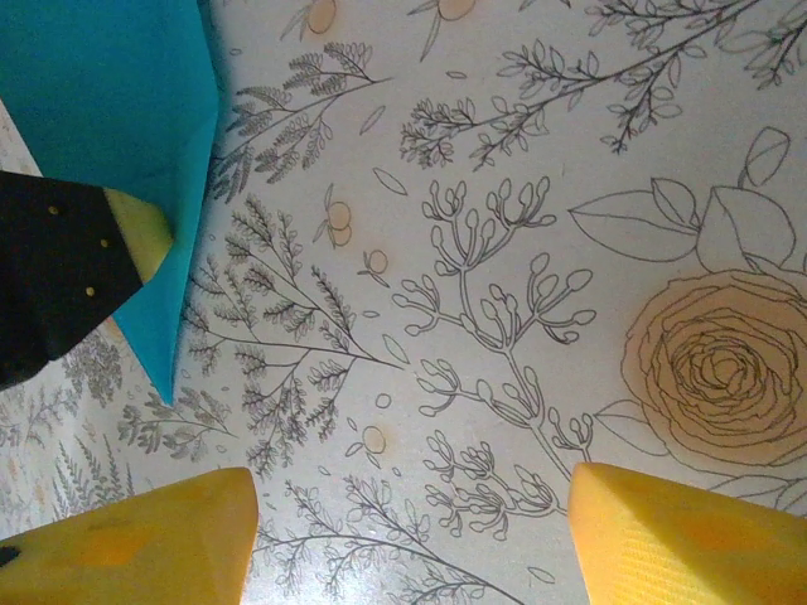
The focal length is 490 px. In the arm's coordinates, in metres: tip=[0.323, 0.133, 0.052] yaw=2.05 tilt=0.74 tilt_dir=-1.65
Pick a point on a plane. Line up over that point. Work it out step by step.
Plane: at (114, 114)
Where the gripper would land: (506, 431)
Gap right in the picture: about -0.163 m
Gap up in the picture: about 0.106 m
Picture right, in the arm's axes = (cos(yaw), sin(yaw)) = (cos(2.05), sin(2.05)) = (-0.461, 0.887)
Picture up, in the arm's axes = (-sin(yaw), cos(yaw)) = (-0.887, -0.461)
Move = gap right * picture right + gap up * picture up = -0.163 * (-0.461, 0.887) + 0.106 * (-0.887, -0.461) = (-0.019, -0.193) m
Goal = tip + move = (0.323, 0.133) + (-0.019, -0.193) = (0.304, -0.060) m
Length of the move = sqrt((-0.019)^2 + (-0.193)^2) = 0.194 m
Lined up before moving (within 0.02 m)? 0.194 >= 0.02, so no
